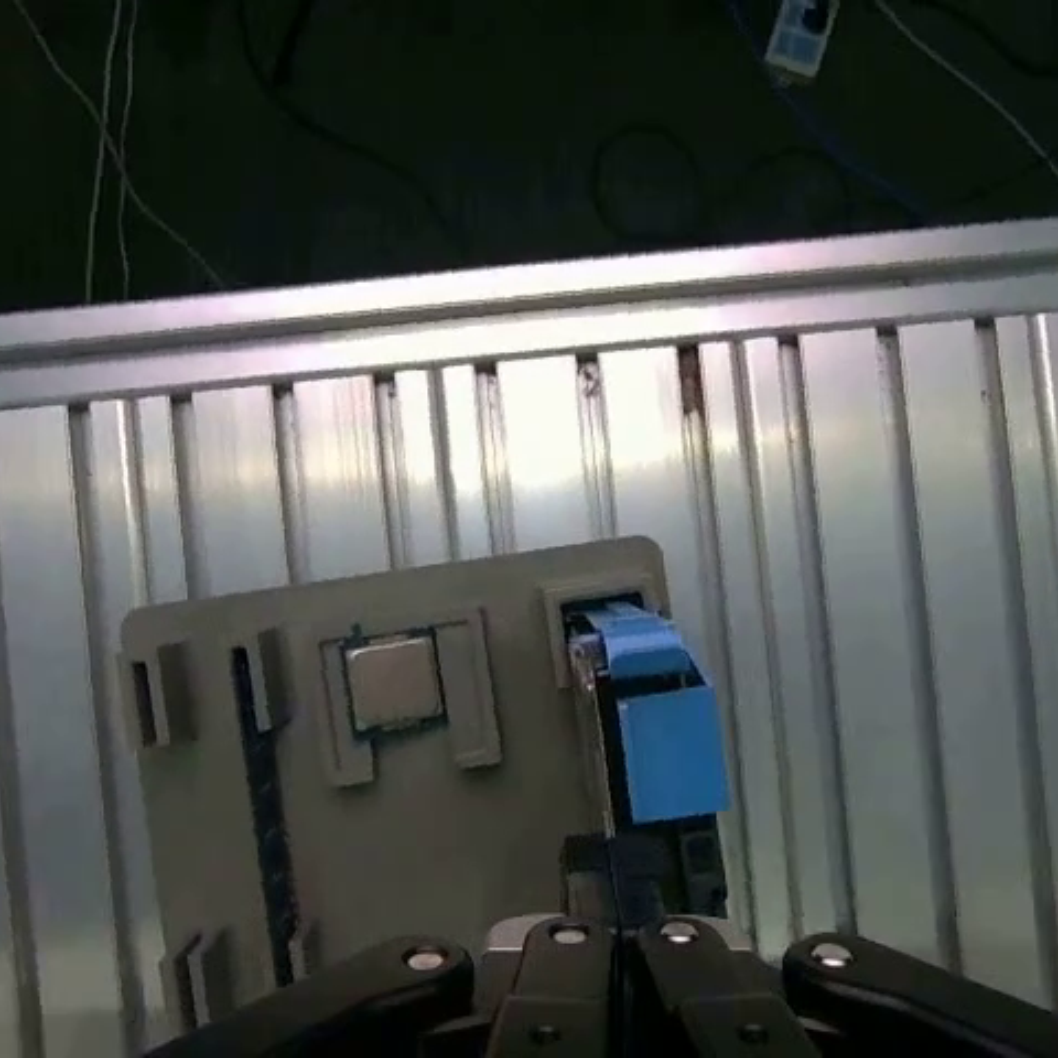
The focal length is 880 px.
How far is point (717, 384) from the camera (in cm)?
34.6
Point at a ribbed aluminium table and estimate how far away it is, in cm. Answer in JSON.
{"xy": [955, 554], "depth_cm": 34.7}
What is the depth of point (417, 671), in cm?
32.3
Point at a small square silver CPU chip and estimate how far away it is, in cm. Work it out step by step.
Pixel: (393, 682)
Endpoints: (387, 638), (400, 728)
Size in the image = sqrt((400 - 387)**2 + (728 - 638)**2) = 91 px
True size ~ 3.3 cm
Depth = focal length * true size / size in the image = 880 * 3.3 / 91 = 31.9 cm
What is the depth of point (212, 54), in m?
1.176
